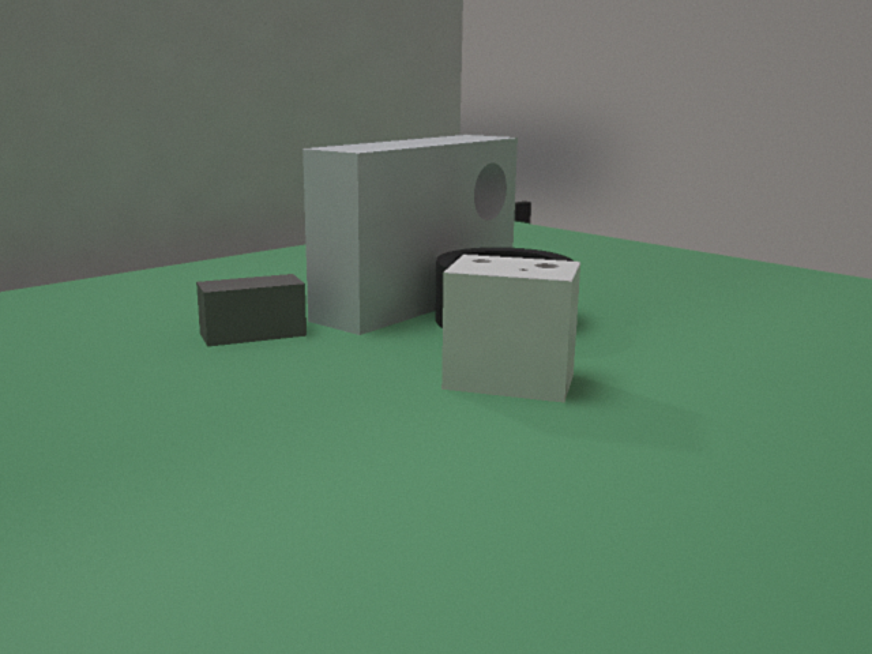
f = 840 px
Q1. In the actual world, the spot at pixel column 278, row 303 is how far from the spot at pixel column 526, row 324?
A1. 20 cm.

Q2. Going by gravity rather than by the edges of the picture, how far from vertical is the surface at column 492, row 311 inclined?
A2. 0°.

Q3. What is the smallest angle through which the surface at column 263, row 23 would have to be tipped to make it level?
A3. 90°.

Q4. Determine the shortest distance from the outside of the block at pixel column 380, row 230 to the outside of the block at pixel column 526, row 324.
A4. 9 cm.

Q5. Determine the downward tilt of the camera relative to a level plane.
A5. 17°.

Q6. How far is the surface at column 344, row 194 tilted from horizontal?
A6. 90°.

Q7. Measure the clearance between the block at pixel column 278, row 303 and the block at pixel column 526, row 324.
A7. 12 cm.

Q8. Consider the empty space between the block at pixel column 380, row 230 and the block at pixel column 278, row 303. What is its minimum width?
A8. 1 cm.

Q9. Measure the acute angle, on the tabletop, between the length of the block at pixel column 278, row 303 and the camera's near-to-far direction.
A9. 66°.

